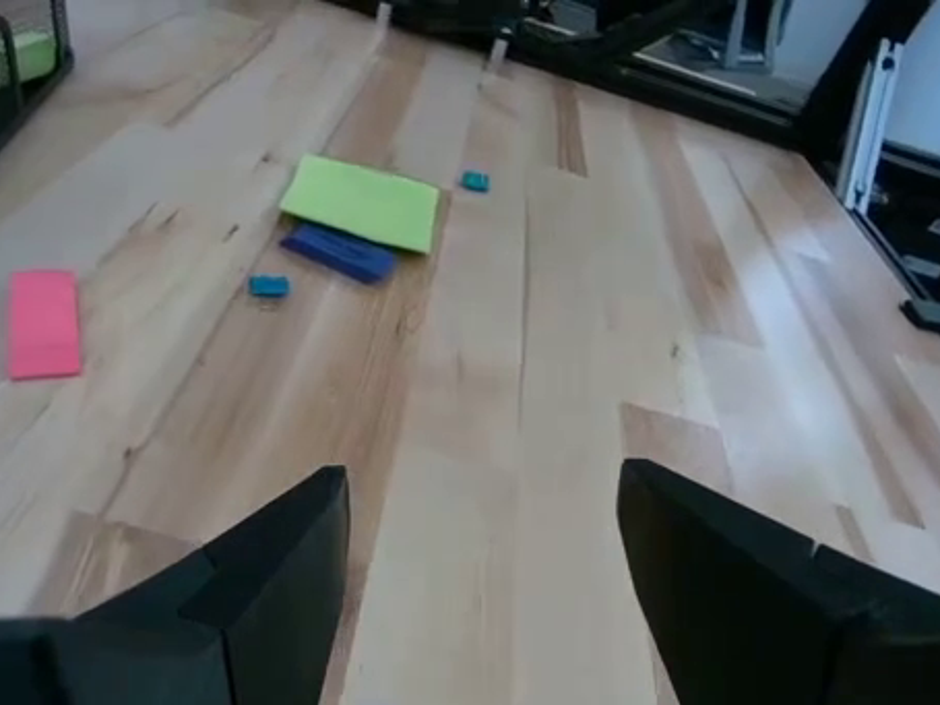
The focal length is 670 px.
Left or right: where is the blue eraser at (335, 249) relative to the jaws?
Going by the photo, left.
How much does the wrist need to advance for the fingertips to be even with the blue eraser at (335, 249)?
205 mm along the approach axis.
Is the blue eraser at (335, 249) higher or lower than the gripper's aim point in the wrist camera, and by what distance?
7 mm up.
